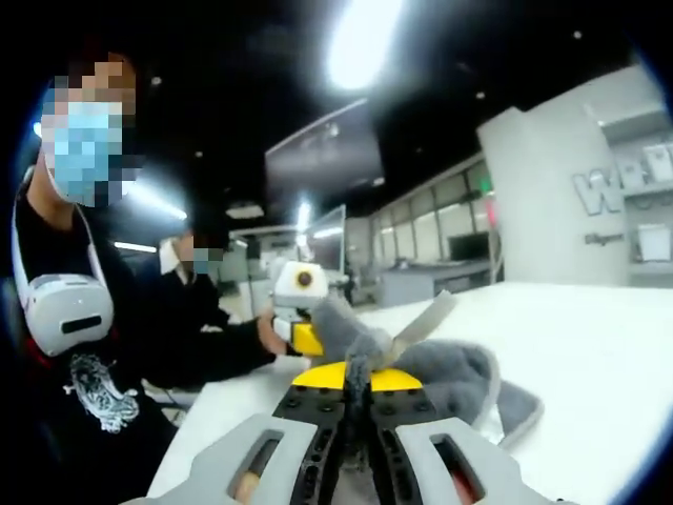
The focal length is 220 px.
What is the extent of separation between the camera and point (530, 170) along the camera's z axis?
5.773ft

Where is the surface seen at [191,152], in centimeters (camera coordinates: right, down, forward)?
(-205.3, -143.7, 204.1)

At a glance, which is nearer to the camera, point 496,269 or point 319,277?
point 319,277

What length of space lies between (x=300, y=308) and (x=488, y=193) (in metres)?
3.723

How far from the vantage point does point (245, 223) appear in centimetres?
447.5

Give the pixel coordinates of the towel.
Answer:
[463, 382]

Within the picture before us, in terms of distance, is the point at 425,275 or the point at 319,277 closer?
the point at 319,277

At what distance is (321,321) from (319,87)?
2450mm

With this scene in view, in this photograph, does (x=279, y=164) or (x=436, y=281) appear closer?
(x=279, y=164)

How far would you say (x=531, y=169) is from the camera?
1.746 metres

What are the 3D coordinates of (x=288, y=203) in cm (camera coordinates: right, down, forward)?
(-27.4, -26.2, 92.0)

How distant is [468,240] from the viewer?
3.377 metres

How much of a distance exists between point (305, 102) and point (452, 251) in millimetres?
3354

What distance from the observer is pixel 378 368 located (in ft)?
0.318

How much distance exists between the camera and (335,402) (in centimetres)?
7.1

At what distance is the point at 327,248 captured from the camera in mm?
894

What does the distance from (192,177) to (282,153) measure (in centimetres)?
279.9

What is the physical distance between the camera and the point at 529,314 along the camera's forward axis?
0.470 metres
